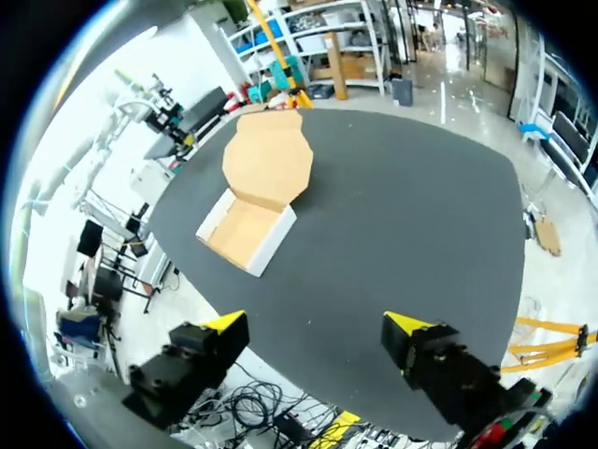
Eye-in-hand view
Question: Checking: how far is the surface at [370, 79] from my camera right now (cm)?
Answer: The surface at [370, 79] lies at roughly 186.8 centimetres from the camera.

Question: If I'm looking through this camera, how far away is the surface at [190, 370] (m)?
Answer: The distance between the lens and the surface at [190, 370] is 0.048 metres.

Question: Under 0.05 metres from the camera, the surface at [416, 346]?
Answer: No.

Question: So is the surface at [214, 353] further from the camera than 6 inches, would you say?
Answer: No.

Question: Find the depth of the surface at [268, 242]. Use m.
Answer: In camera coordinates, the surface at [268, 242] has a depth of 0.346 metres.

